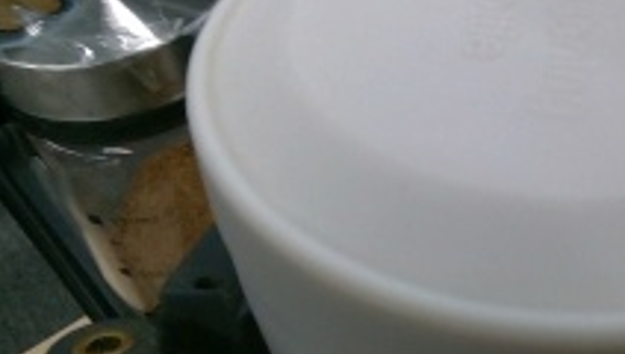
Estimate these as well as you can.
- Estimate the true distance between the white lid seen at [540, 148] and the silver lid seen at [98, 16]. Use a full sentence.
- A string stretched from the white lid seen at [540, 148] to the silver lid seen at [98, 16] would measure 0.088 m.
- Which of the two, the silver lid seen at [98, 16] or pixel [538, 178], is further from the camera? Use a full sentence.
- Measured from the camera, the farther of the silver lid seen at [98, 16] and pixel [538, 178] is the silver lid seen at [98, 16].
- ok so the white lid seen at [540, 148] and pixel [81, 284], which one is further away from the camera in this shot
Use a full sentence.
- Of the white lid seen at [540, 148] and pixel [81, 284], the more distant from the viewpoint is pixel [81, 284].
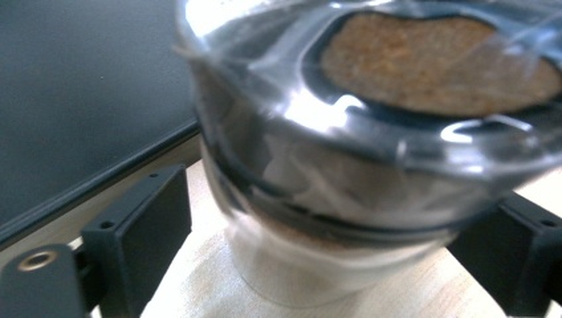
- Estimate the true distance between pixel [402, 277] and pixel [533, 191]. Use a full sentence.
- A string stretched from pixel [402, 277] to pixel [533, 191] would measure 0.082 m.
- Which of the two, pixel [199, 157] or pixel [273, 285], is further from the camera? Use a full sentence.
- Measured from the camera, the farther of pixel [199, 157] and pixel [273, 285] is pixel [199, 157].
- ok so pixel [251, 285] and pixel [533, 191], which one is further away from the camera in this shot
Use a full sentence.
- Of pixel [251, 285] and pixel [533, 191], the more distant from the viewpoint is pixel [533, 191].
